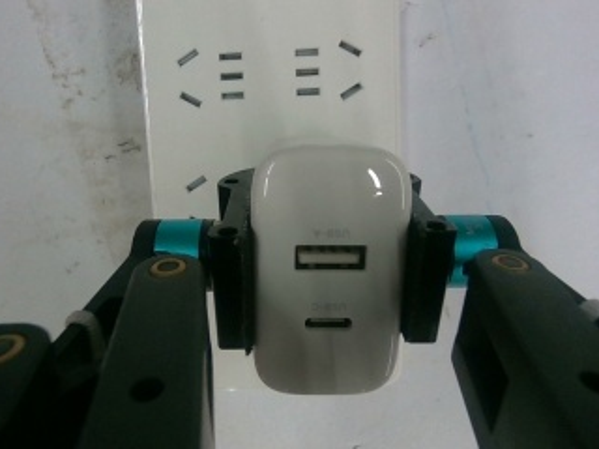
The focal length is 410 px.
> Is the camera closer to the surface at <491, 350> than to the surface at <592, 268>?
yes
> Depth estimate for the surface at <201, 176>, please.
13.8 cm
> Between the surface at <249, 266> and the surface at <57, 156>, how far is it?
12.3 cm
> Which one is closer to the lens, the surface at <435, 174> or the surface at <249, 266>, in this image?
the surface at <249, 266>
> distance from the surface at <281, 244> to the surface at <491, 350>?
4.5 cm
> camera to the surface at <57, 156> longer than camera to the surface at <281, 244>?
yes
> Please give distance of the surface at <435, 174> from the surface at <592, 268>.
7.7 cm
